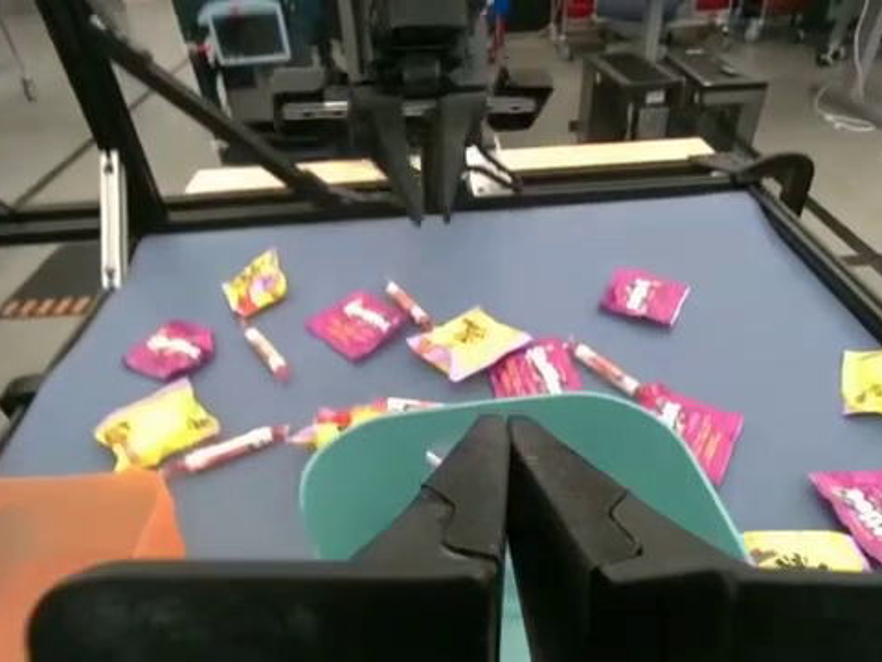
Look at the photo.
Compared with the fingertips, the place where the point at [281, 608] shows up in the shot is lower.
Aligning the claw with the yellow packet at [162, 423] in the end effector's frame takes 9.2 inches left and 6.5 inches down.
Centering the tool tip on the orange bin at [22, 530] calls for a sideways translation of 11.2 inches left.
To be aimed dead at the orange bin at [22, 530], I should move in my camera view down.
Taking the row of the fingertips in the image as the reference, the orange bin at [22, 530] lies below it.
